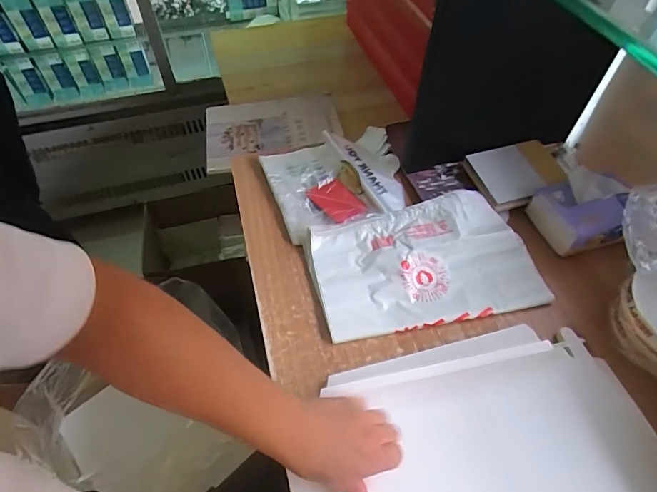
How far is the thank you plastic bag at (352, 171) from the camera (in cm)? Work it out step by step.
Edges: (275, 201), (396, 158)
True span ≈ 21.5 cm
Apparent span = √((396 - 275)² + (201 - 158)²) = 128 px
Focal length ≈ 420 px
Distance = focal length · true span / apparent span = 420 · 21.5 / 128 = 70.5 cm
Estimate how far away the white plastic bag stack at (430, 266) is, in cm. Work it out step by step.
Edges: (318, 296), (525, 244)
True span ≈ 30.0 cm
Apparent span = √((525 - 318)² + (296 - 244)²) = 213 px
Distance = focal length · true span / apparent span = 420 · 30.0 / 213 = 59.2 cm
